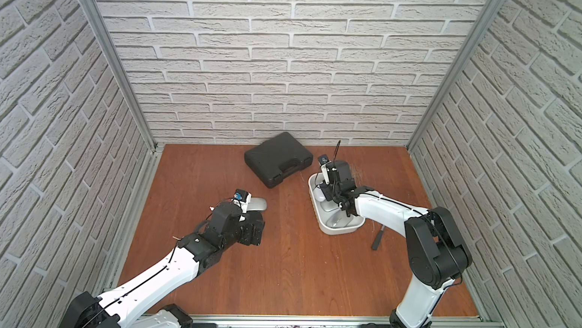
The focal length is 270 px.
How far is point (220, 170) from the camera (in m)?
1.15
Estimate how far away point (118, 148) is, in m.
1.00
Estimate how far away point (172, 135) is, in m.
1.23
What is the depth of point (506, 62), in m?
0.77
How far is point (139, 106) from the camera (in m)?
1.10
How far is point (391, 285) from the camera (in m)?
0.85
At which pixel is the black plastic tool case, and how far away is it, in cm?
(273, 160), 111.2 cm
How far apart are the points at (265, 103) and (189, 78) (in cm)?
30.6
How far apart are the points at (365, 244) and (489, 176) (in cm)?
42.7
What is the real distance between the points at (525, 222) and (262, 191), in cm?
78.9
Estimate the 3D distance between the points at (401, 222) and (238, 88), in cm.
75.8
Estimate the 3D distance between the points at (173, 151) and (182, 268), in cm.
78.8
